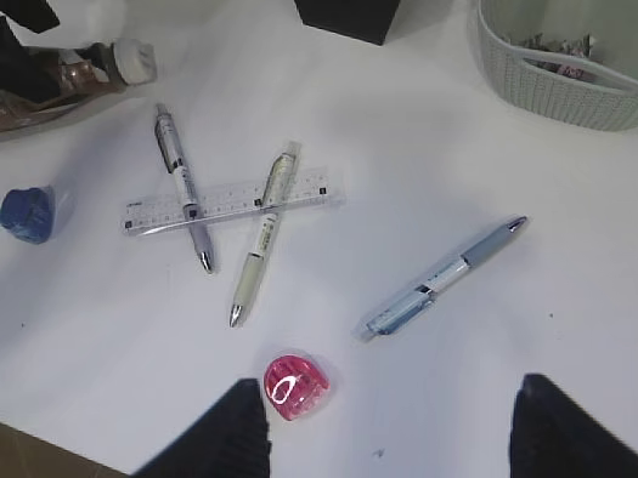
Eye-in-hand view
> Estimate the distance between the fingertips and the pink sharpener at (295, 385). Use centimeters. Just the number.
29.7
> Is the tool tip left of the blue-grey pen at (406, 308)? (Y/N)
Y
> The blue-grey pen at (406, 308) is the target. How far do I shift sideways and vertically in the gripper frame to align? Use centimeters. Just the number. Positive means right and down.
(2.0, 12.7)
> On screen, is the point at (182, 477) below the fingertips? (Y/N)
Y
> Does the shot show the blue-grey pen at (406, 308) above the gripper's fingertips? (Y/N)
Y
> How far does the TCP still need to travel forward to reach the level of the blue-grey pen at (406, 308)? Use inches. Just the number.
10.7
